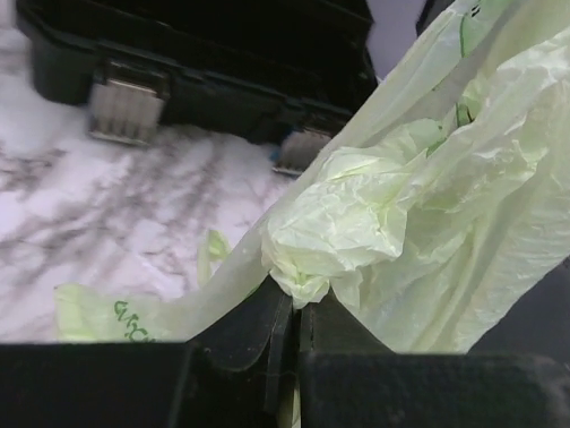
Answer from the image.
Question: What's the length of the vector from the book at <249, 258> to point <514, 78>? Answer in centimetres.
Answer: I don't see any book in this image.

Question: How far off is point <91, 1> from whoever took this picture? Answer in centimetres.
Answer: Estimated at 57 cm.

